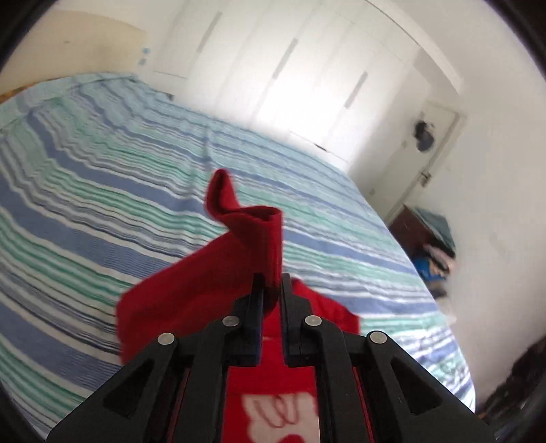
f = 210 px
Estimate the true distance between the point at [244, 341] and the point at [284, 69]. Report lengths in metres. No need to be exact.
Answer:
2.0
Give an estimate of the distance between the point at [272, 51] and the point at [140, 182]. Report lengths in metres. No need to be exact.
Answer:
1.7
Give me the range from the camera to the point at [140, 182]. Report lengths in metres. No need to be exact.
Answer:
0.5
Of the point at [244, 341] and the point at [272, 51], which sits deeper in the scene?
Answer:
point at [272, 51]
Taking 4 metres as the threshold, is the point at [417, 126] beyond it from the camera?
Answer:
no
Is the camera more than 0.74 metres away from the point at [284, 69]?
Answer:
yes
